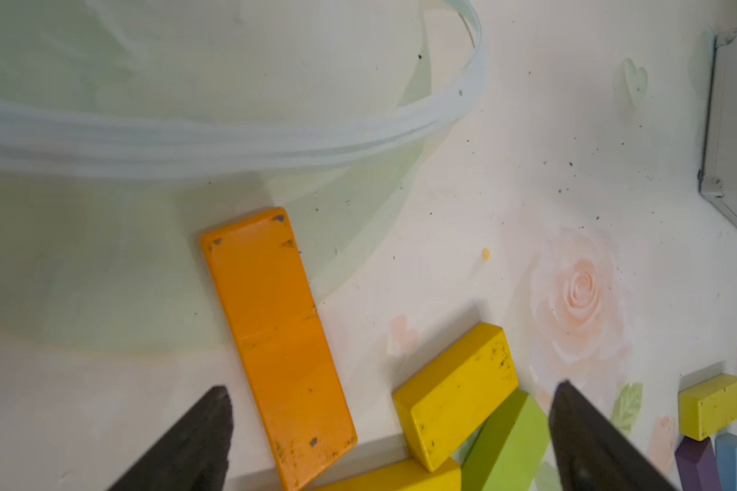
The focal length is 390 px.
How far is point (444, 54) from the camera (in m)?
0.20
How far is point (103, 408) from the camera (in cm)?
12.0
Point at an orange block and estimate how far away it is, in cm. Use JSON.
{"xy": [250, 250], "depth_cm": 13.7}
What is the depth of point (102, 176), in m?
0.12
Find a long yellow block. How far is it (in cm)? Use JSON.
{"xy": [710, 404], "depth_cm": 31.4}
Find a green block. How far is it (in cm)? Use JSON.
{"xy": [508, 452], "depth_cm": 19.7}
